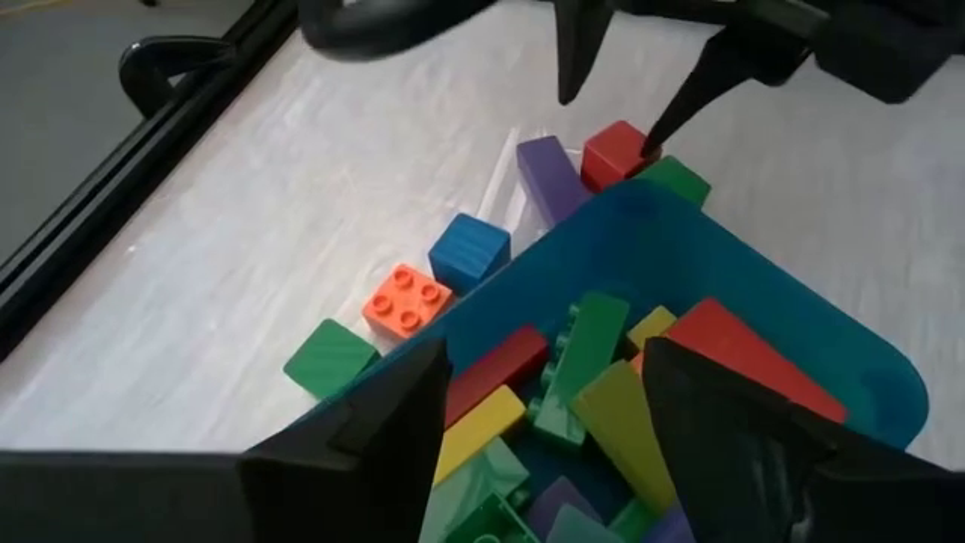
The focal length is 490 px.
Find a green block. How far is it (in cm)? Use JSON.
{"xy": [327, 358], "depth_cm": 20.5}
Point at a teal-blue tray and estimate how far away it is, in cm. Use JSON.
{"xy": [784, 287], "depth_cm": 17.8}
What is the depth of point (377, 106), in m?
0.337
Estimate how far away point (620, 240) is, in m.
0.217
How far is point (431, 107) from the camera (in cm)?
33.2
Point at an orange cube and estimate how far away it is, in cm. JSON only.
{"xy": [403, 296], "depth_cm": 23.1}
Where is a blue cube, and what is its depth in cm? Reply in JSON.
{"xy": [469, 248], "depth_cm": 23.1}
